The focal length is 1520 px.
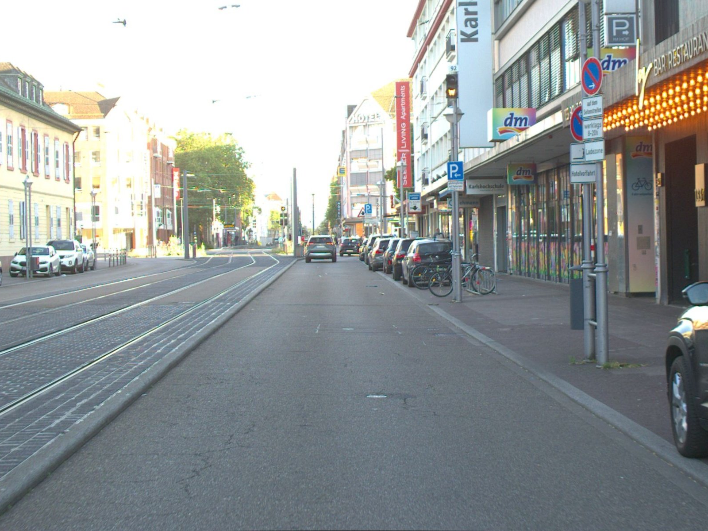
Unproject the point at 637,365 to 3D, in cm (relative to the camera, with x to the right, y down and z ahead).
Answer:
(311, 109, 1666)

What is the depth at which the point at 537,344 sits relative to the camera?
68.6ft

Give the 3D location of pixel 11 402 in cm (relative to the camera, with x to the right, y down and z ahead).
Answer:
(-304, 120, 1343)

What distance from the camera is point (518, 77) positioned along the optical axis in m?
55.0

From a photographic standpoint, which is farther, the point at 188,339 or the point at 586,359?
the point at 188,339

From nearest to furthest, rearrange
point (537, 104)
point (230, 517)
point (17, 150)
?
point (230, 517), point (537, 104), point (17, 150)

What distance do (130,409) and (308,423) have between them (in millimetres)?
1665

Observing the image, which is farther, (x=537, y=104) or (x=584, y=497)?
(x=537, y=104)

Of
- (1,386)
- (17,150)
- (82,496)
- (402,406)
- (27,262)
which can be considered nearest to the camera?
(82,496)

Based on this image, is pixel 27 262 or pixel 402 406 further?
pixel 27 262

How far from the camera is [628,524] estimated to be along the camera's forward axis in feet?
26.4

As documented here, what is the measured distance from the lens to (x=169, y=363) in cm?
1686

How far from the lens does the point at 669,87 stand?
21288 mm

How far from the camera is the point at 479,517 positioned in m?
8.25

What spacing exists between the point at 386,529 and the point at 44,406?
5.77m

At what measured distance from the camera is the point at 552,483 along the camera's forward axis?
9.37m

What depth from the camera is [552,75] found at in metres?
44.3

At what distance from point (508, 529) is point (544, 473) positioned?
189 cm

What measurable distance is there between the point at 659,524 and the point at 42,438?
4.69 meters

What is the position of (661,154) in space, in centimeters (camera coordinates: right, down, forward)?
(658, -237, 3243)

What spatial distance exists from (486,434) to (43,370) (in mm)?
6511

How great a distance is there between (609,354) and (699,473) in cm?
784

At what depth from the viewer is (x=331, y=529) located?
7.96 m
